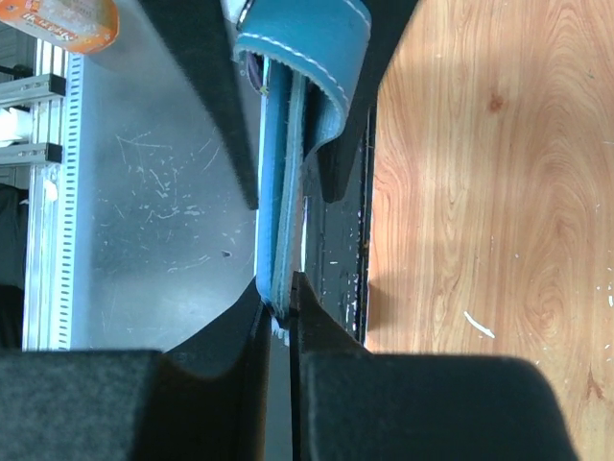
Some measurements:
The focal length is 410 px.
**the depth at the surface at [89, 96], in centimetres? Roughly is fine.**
around 63 cm

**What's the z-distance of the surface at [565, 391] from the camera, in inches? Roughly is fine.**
around 14 in

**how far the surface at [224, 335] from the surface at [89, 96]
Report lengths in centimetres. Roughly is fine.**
around 67 cm

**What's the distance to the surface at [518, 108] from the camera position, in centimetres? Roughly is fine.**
around 38 cm

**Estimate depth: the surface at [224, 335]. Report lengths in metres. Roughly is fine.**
around 0.09 m

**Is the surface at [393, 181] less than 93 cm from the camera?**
yes

